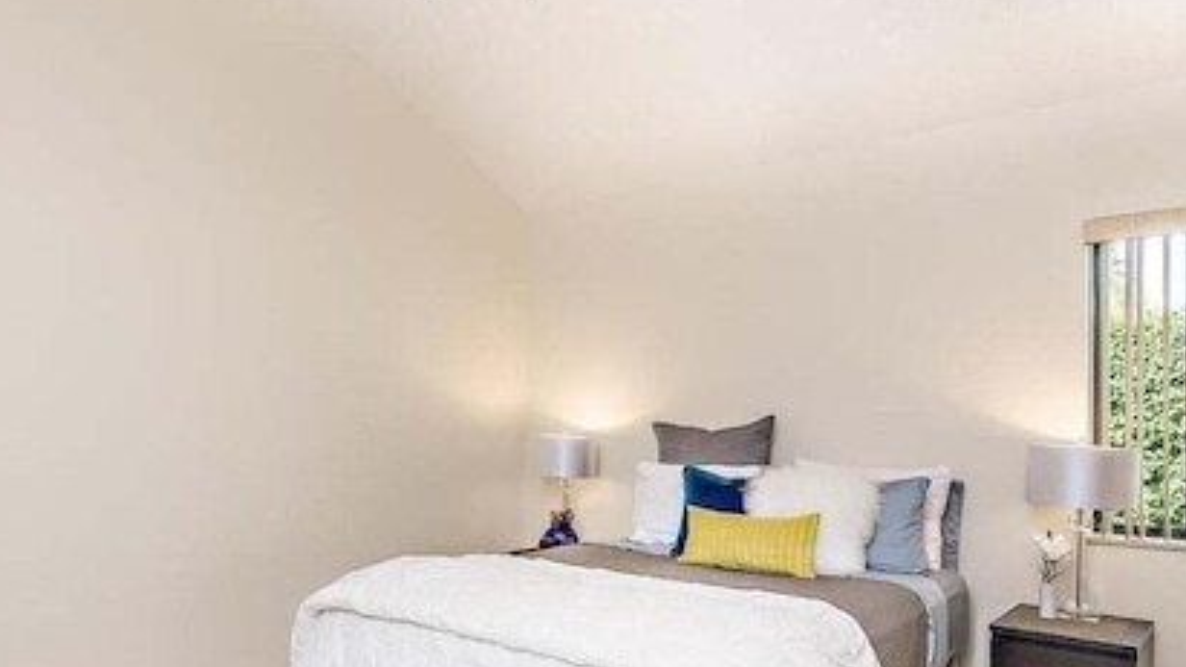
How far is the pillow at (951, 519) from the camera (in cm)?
376.8
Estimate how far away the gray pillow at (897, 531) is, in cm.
362.5
